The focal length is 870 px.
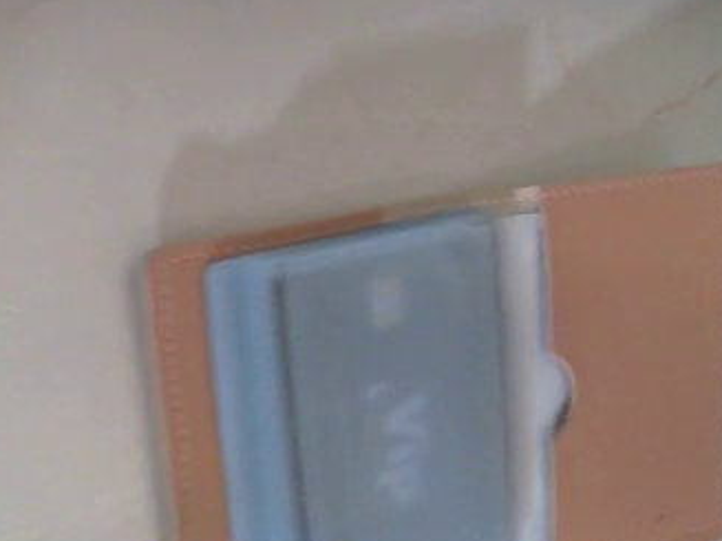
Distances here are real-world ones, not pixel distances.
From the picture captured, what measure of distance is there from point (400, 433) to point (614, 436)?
2.71 inches

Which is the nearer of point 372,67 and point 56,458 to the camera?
point 56,458

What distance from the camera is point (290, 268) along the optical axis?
0.174m

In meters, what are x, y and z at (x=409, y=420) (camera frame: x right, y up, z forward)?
(0.010, -0.033, 0.194)

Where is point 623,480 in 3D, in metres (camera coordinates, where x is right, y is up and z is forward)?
(0.067, -0.054, 0.236)

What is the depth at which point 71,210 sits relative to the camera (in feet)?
0.524

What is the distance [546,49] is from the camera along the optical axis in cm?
22.2

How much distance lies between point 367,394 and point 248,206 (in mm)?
47

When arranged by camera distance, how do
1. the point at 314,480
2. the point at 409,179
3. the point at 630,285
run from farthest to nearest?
the point at 630,285, the point at 409,179, the point at 314,480

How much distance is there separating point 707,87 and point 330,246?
136 mm

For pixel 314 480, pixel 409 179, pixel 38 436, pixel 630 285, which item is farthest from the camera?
pixel 630 285

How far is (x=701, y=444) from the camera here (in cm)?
24.3

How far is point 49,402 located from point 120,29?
73 millimetres

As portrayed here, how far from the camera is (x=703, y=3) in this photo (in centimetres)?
25.2

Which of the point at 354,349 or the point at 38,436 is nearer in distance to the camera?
the point at 38,436

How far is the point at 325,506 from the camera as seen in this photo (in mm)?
185

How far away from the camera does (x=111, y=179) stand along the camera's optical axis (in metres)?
0.163

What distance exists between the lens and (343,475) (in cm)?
18.7

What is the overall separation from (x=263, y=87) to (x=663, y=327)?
123 mm

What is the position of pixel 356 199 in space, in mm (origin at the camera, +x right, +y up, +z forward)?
(-1, 16, 196)

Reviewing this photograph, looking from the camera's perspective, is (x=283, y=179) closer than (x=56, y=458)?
No

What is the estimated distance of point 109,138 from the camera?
162 millimetres

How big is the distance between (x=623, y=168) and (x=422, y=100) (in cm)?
7.0
